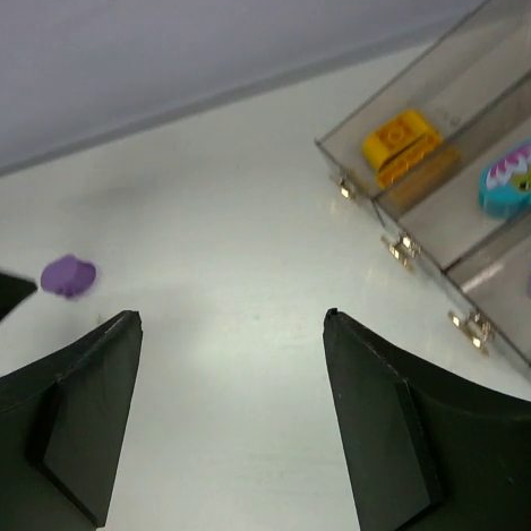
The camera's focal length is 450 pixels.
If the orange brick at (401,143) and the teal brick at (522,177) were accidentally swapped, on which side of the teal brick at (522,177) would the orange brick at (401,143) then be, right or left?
right
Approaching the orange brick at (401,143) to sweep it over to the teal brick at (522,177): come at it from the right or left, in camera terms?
left
